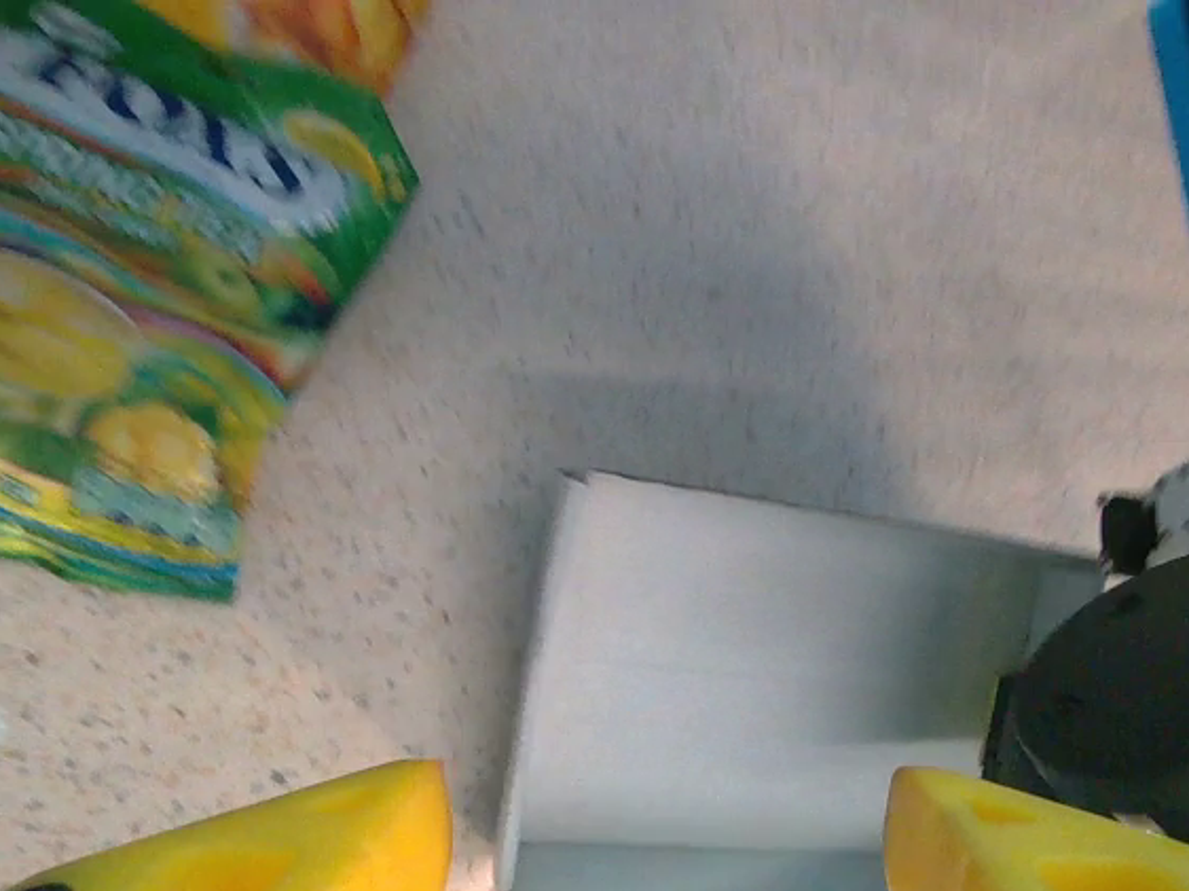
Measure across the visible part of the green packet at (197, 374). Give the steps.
True size ≈ 16.4 cm
Opposite edges: (197, 45), (197, 595)
Size in pixels = 595 - 45 = 550 px
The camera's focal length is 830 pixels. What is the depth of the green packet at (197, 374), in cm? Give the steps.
Depth = focal length * true size / size in pixels = 830 * 16.4 / 550 = 24.7 cm
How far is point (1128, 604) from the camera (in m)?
0.156
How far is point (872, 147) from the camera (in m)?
0.412
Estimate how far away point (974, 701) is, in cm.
30.2
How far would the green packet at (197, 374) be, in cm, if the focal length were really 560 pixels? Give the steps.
Depth = focal length * true size / size in pixels = 560 * 16.4 / 550 = 16.7 cm
